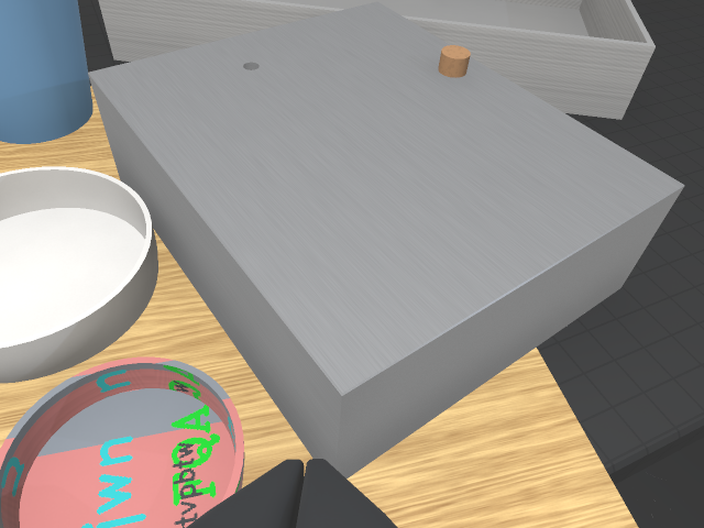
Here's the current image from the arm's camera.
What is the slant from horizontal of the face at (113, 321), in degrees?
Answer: 86
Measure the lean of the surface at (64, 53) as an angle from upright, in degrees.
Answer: 8
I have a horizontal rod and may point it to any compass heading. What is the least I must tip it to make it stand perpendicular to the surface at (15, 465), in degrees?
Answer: 5
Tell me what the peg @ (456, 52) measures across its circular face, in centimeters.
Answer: 1.4
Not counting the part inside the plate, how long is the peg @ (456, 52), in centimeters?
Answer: 1.0
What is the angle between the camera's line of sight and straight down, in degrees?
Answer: 43
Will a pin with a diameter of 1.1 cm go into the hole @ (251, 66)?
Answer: no
